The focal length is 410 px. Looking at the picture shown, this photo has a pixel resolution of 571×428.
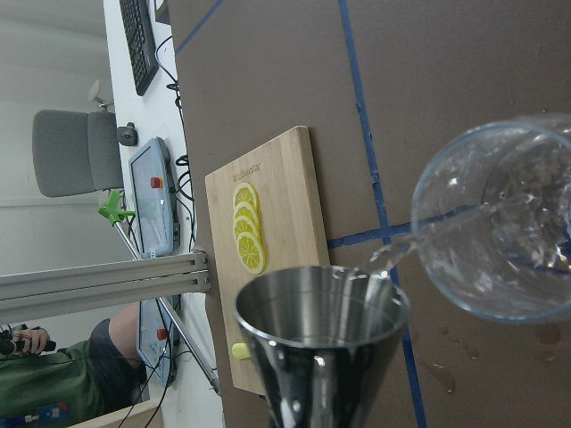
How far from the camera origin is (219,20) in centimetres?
64.1

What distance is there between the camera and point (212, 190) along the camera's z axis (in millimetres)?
653

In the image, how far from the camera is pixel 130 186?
126.7 cm

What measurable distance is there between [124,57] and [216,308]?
39.30 inches

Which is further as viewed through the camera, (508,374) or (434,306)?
(434,306)

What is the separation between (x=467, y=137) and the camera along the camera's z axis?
13.9 centimetres

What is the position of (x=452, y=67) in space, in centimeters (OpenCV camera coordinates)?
(14.0, -12.5, 34.7)

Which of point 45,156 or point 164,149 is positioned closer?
point 164,149

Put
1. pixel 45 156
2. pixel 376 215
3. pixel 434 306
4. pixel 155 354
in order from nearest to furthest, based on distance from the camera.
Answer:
pixel 434 306 < pixel 376 215 < pixel 155 354 < pixel 45 156

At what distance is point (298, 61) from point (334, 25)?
0.065 metres

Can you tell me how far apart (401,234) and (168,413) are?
3.422ft

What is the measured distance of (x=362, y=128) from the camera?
1.404 ft

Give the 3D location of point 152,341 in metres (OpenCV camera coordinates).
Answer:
(-0.370, 0.347, 1.146)

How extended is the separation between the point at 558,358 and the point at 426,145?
0.194 metres

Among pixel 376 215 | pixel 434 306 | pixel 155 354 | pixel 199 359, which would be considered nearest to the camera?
pixel 434 306

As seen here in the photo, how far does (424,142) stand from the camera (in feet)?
1.222

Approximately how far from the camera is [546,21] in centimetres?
29.1

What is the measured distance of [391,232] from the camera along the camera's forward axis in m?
0.407

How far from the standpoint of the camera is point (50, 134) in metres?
2.101

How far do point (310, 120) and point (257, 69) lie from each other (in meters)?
0.137

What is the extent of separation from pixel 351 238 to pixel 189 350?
715mm

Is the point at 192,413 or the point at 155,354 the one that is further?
the point at 155,354

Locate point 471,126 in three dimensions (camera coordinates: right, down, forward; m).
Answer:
(0.151, -0.073, 0.337)
